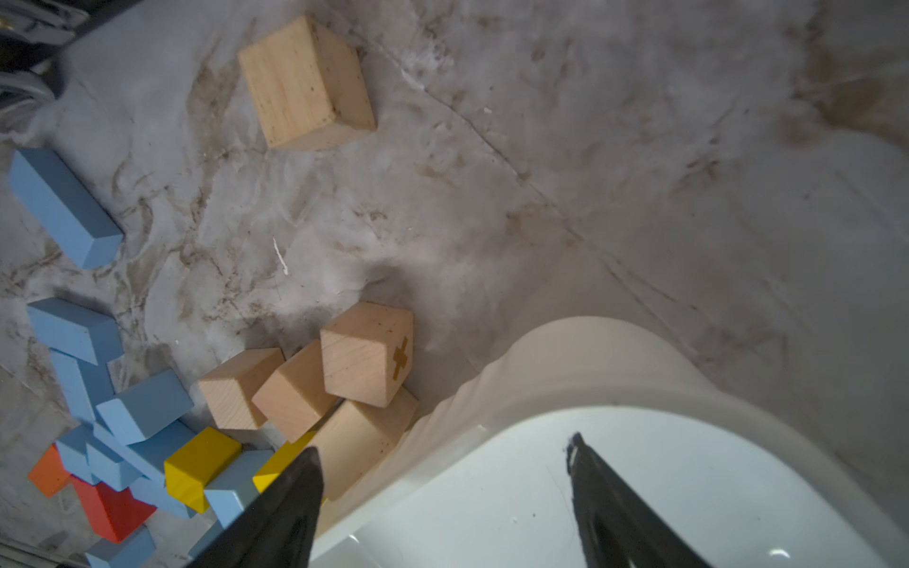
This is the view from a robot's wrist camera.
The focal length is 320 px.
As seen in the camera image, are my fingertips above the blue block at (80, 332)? No.
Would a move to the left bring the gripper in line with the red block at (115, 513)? Yes.
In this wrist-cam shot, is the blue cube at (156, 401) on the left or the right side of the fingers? Left.
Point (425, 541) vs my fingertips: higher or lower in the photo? Lower.
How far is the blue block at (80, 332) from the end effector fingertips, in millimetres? 266 mm.
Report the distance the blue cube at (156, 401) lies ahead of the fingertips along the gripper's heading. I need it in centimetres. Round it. 9 cm.
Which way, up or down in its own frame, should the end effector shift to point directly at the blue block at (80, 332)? Down.
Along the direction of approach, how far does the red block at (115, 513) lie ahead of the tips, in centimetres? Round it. 8 cm.
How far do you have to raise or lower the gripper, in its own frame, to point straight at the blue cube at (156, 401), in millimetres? 67 mm down.
